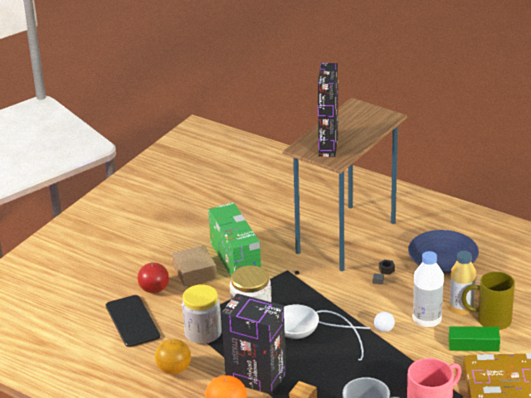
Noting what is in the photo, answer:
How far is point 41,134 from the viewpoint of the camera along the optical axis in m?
4.05

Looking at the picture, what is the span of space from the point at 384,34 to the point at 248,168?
2.10 meters

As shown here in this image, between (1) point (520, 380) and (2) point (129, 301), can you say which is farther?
(2) point (129, 301)

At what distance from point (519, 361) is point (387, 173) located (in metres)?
1.86

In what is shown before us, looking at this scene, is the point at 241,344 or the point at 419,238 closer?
the point at 241,344

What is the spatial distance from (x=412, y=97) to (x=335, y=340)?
7.365ft

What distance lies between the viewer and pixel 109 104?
5.10m

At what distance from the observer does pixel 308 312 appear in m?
3.00

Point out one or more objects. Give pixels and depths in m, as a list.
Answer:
- nut (387, 267): 3.137 m
- box (194, 265): 3.131 m

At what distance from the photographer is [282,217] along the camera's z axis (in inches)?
131.55

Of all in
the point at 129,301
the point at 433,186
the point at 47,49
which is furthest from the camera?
the point at 47,49

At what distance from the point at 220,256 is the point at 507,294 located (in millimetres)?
668

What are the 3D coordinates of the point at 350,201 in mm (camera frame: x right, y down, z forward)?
(201, 5, 3351)

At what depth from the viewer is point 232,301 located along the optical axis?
2790mm

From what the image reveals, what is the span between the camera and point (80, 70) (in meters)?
5.32

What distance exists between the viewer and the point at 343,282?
3125 millimetres

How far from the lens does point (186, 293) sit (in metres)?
2.94

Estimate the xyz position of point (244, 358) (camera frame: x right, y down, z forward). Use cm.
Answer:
(-4.2, 31.6, 280.2)
